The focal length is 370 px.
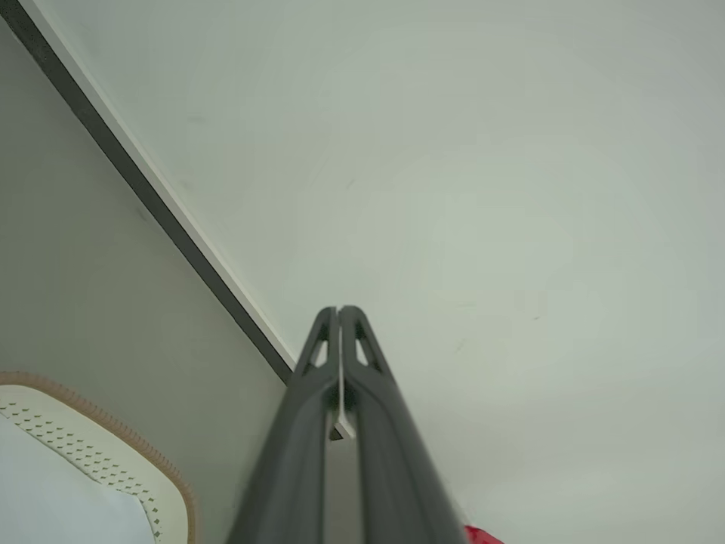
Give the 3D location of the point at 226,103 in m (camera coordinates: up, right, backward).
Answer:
(0.271, -0.218, -0.586)

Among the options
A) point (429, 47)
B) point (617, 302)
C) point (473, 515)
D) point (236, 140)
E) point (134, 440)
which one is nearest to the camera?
point (134, 440)

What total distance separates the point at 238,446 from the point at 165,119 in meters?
0.615

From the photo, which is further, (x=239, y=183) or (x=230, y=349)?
(x=230, y=349)

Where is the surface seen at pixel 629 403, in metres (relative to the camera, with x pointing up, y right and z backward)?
(-0.303, 0.615, -0.866)

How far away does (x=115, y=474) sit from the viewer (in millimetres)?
377

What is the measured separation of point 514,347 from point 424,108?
0.524 metres

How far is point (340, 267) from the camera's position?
733 millimetres

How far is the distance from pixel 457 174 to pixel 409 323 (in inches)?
12.70

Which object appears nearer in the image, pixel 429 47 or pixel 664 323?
pixel 429 47

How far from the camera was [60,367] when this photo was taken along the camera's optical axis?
17.53 inches

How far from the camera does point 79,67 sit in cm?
55.9

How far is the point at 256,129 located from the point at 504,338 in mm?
635

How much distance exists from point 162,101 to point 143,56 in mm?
68

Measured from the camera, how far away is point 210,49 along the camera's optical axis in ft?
1.794

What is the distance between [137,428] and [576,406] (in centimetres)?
92.6

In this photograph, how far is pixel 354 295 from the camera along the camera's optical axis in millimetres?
764

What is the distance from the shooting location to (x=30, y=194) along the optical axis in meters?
0.486

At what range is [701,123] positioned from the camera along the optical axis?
56.0cm

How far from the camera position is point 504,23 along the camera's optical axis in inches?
20.22

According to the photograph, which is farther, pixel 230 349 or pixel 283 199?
pixel 230 349

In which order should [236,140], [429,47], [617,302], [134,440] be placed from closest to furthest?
[134,440] → [429,47] → [236,140] → [617,302]

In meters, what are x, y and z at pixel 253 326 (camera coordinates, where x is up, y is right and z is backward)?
(-0.125, -0.247, -0.821)
